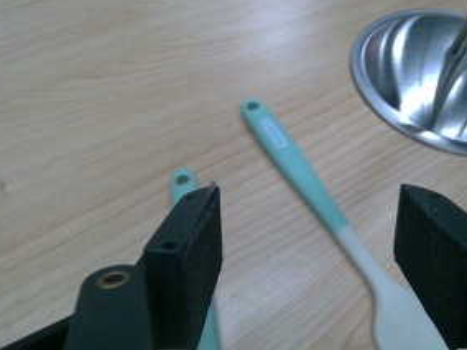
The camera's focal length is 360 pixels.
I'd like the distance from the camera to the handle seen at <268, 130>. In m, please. Around 0.216 meters.
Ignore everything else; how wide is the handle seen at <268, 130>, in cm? I'd say 1.6 centimeters.
